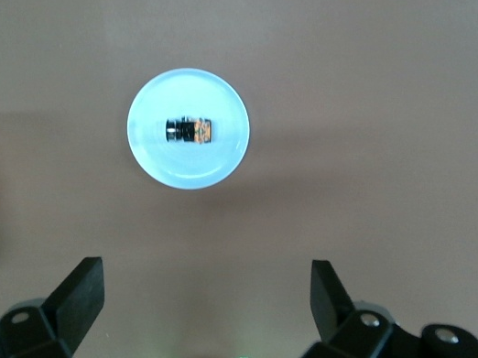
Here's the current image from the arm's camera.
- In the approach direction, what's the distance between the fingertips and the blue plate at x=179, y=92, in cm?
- about 39.1 cm
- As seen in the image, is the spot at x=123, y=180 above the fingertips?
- yes
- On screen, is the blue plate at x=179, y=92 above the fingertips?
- yes
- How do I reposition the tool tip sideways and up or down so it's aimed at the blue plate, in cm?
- left 6.8 cm, then up 8.7 cm
